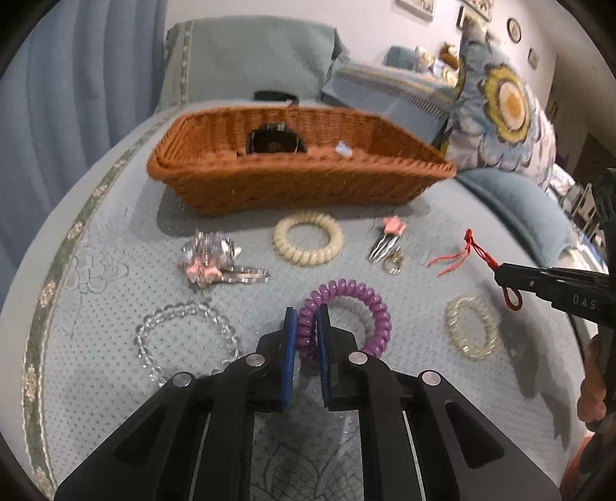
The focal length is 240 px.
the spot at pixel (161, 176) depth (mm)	131
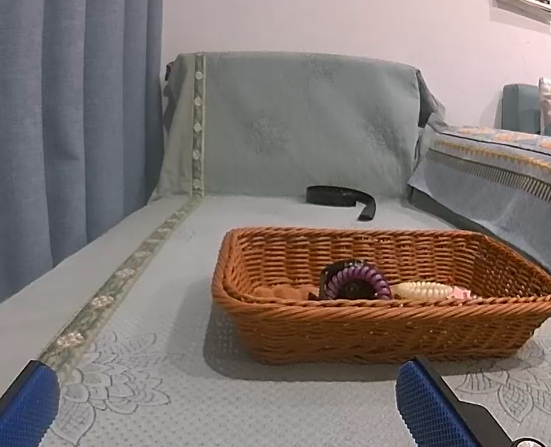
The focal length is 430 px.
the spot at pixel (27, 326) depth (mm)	351
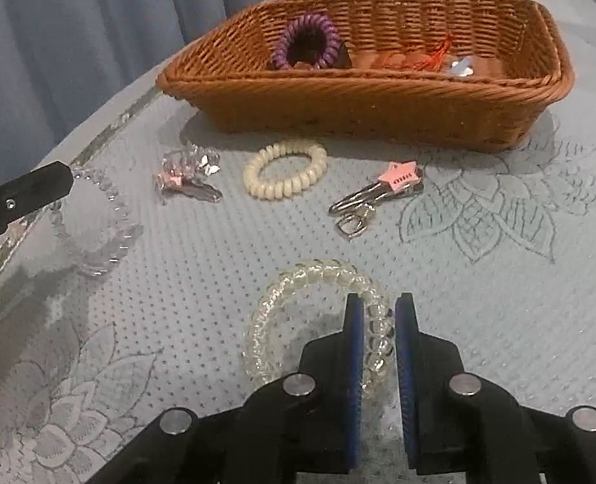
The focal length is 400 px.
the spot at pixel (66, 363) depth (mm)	196
